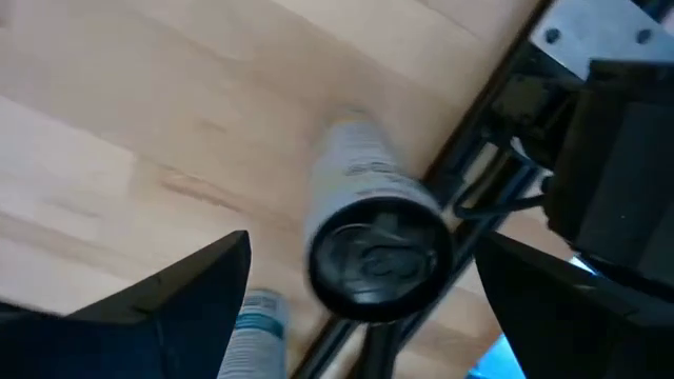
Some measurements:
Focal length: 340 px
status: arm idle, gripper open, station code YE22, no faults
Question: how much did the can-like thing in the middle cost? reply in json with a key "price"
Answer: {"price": "can't tell from the photo"}

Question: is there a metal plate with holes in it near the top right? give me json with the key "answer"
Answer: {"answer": "yes"}

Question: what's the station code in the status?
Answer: YE22

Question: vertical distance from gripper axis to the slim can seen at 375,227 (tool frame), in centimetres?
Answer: 0.2 cm up

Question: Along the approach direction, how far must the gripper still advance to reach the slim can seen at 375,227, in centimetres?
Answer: ~1.0 cm

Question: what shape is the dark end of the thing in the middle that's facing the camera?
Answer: round, like a circle

